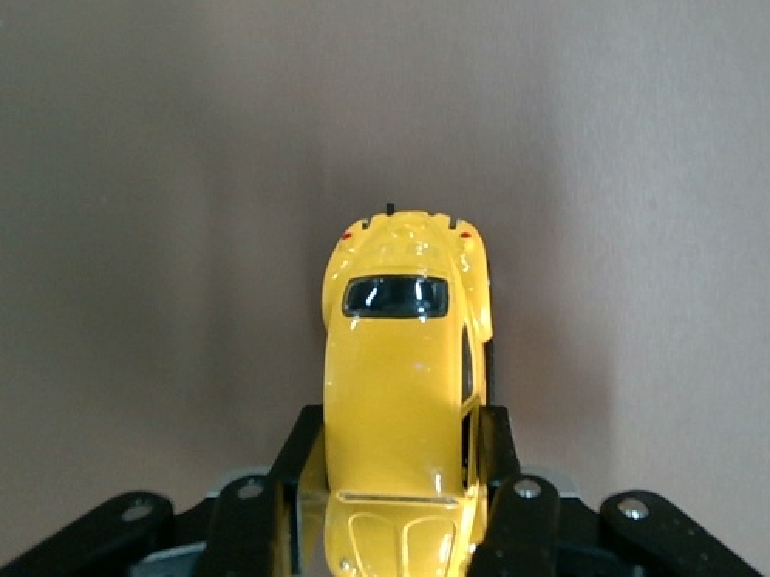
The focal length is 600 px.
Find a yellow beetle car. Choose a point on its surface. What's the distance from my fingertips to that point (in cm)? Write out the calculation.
Where the fingertips would meet: pixel (403, 439), depth: about 16.4 cm
Yellow beetle car: pixel (407, 299), depth: about 14.1 cm
Ahead = object depth - fingertip depth = 14.1 - 16.4 = -2.3 cm
Right of the fingertips: about 0.2 cm
Down from the fingertips: about -4.2 cm
Distance = sqrt(ahead^2 + right^2 + down^2) = sqrt((-2.3)^2 + 0.2^2 + (-4.2)^2) = 4.8 cm
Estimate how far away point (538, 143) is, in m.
0.171
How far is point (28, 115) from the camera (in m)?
0.190
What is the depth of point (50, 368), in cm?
19.1
